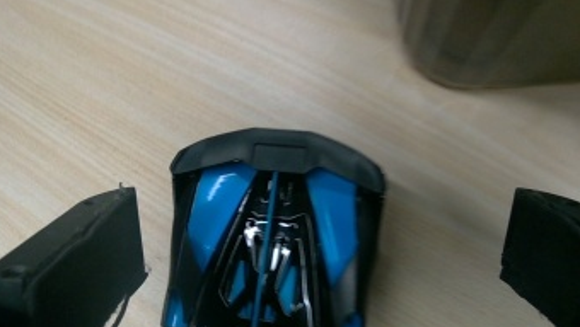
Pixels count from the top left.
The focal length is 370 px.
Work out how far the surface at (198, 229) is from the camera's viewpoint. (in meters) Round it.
Close to 0.11m.

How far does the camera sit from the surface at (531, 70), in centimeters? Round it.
Depth: 15cm.

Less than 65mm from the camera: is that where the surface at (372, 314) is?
No

